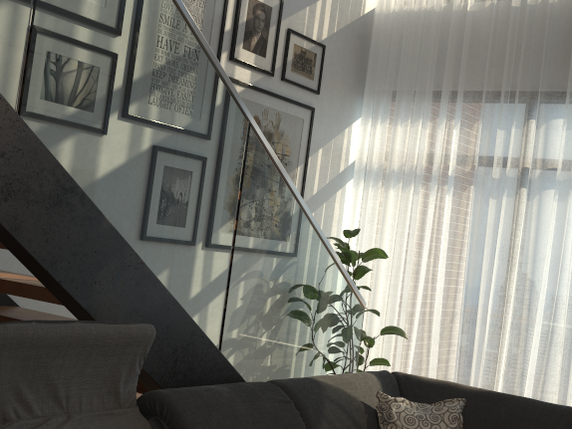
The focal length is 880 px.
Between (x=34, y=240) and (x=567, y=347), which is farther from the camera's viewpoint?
(x=567, y=347)

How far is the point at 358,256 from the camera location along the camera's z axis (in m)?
5.90

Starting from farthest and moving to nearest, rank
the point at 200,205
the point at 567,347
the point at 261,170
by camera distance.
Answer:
the point at 567,347, the point at 261,170, the point at 200,205

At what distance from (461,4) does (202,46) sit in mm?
3004

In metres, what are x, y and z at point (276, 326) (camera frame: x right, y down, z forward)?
(-0.04, 0.48, 3.76)

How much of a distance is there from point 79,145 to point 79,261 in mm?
366

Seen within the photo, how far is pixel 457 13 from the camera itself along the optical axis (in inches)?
227

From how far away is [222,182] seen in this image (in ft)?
11.2

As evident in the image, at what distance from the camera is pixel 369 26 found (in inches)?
248

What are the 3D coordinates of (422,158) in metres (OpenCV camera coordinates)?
(0.90, -0.37, 5.80)

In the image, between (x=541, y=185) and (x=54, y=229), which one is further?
(x=541, y=185)

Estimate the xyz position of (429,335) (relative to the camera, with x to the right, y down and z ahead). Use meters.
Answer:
(0.95, 0.80, 5.78)

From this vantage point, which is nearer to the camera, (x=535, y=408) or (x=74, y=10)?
(x=74, y=10)

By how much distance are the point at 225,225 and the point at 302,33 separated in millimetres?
2544

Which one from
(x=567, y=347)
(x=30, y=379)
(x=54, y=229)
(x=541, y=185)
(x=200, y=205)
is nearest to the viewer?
(x=30, y=379)

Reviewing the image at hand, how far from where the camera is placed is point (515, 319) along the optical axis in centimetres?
531

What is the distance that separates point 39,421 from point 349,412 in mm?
1380

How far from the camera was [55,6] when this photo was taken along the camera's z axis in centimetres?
274

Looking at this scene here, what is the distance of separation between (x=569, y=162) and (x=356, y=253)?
1.47 meters

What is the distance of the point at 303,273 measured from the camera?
3887mm

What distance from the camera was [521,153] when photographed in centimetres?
547

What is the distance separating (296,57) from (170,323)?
284cm

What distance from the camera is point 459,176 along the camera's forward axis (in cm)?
566
